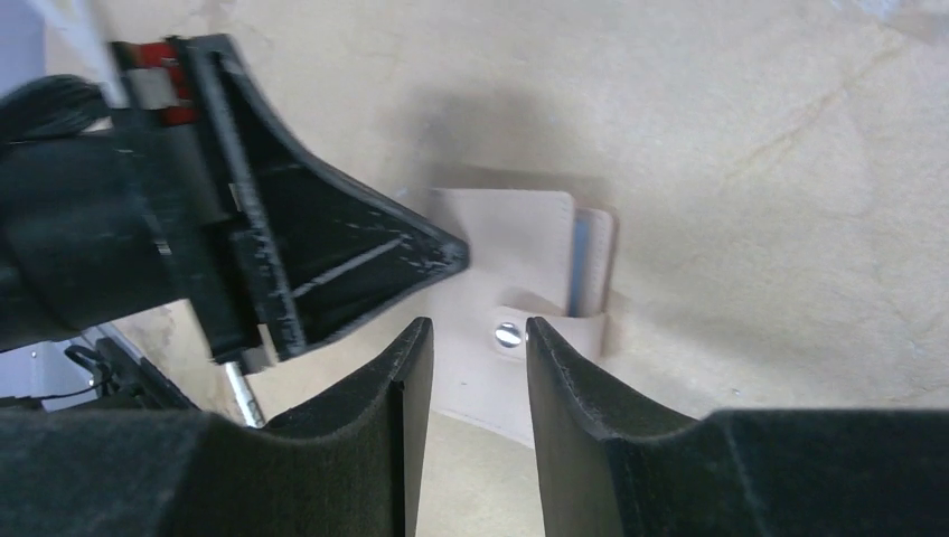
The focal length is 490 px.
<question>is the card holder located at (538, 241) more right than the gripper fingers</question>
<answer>Yes.</answer>
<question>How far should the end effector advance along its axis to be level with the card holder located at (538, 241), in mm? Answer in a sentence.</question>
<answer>Along the tool axis, the card holder located at (538, 241) sits beyond the tool tip by 56mm.</answer>
